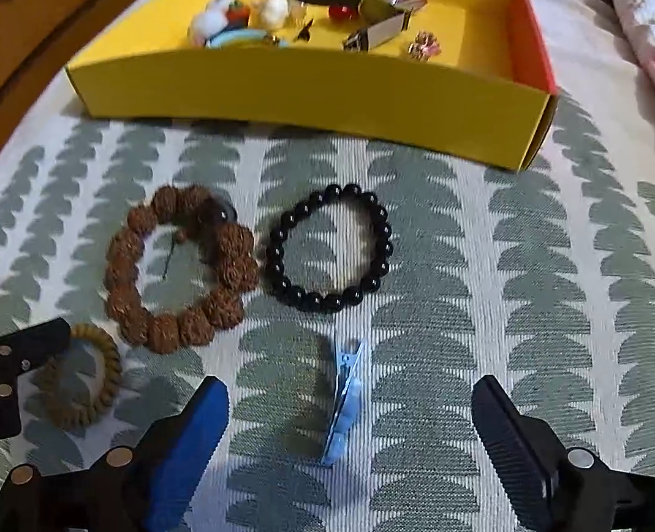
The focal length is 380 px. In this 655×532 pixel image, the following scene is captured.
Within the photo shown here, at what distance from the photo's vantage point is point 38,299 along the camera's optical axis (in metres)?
0.191

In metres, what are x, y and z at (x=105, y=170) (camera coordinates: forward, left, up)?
(0.237, 0.162, 0.070)

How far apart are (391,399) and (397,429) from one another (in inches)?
0.53

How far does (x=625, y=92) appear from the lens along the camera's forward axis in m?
0.250

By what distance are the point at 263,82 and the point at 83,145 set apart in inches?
6.70

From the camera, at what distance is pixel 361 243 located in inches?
7.42

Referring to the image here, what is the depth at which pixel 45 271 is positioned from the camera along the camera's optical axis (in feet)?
0.659

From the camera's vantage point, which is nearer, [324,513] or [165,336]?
[324,513]

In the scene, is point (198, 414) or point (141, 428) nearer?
point (198, 414)

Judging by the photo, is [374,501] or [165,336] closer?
[374,501]

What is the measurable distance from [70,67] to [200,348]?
0.240 metres

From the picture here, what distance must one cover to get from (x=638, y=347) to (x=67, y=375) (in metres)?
0.307

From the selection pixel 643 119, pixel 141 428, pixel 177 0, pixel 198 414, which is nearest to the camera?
pixel 198 414

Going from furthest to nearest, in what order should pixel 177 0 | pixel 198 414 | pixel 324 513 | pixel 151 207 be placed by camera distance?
pixel 177 0, pixel 151 207, pixel 324 513, pixel 198 414

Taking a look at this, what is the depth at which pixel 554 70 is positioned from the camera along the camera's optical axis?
0.838 ft

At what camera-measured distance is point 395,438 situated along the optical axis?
149 millimetres

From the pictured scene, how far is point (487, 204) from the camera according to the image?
7.27 inches

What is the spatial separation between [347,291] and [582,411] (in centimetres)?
12.9

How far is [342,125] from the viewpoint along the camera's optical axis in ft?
0.671

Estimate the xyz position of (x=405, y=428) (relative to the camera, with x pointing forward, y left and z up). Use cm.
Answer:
(15.1, -3.3, -7.0)

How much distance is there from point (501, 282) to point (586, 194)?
0.286ft

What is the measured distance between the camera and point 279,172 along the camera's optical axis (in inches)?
8.52

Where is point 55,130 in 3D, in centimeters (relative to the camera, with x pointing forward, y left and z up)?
(26.3, 24.7, 12.5)
